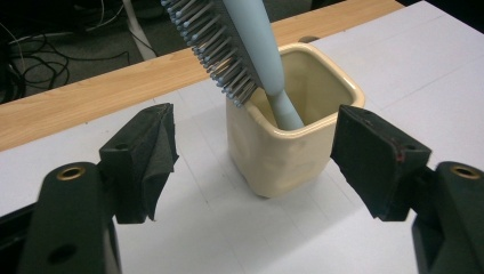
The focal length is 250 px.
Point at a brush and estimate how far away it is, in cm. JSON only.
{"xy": [224, 29], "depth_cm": 11.5}
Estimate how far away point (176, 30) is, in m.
1.546
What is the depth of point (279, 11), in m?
1.621
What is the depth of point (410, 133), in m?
0.291
